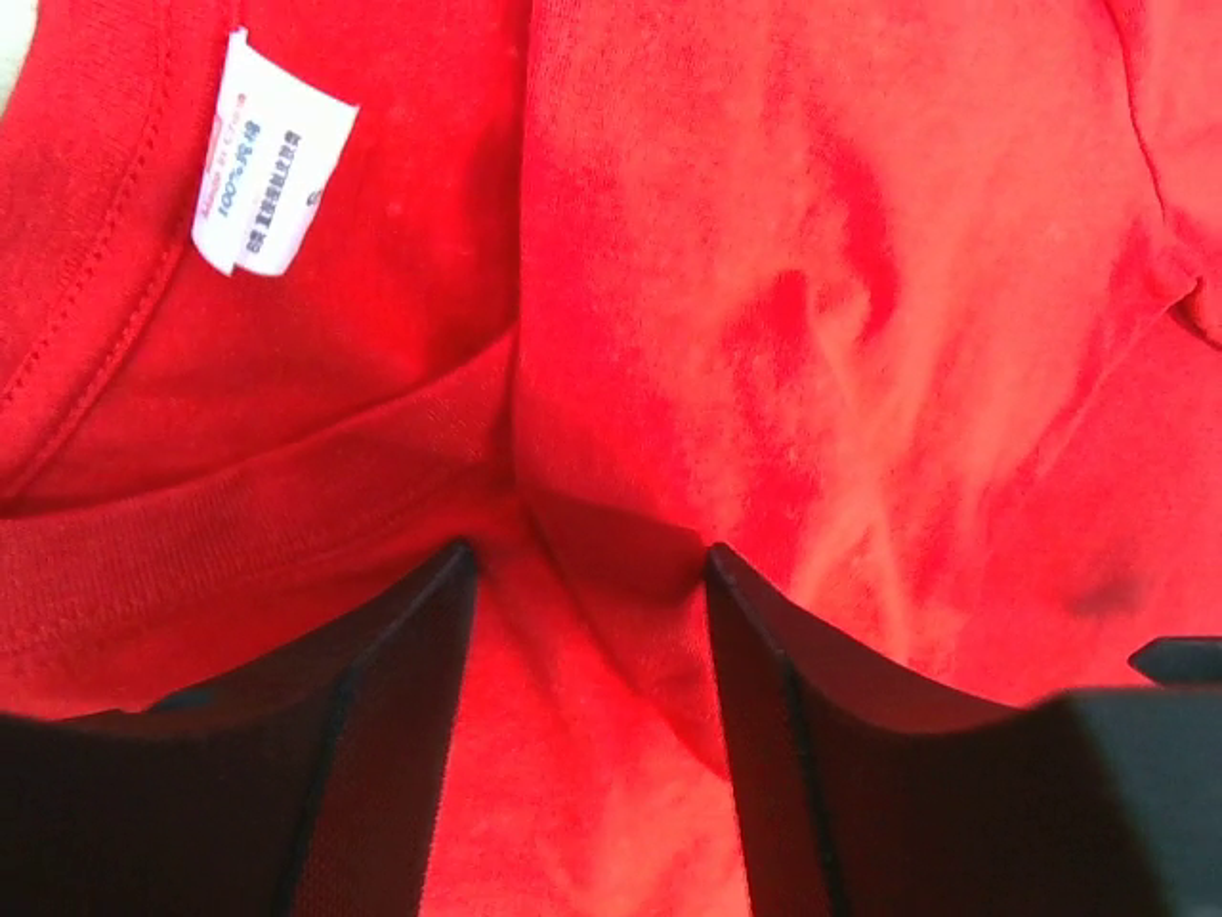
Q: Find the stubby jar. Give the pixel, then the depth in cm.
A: I can't tell, because I don't see any stubby jar.
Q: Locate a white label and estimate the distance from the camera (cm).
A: (273, 153), 9.5 centimetres
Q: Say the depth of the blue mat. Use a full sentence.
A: I can't find the blue mat in this picture.
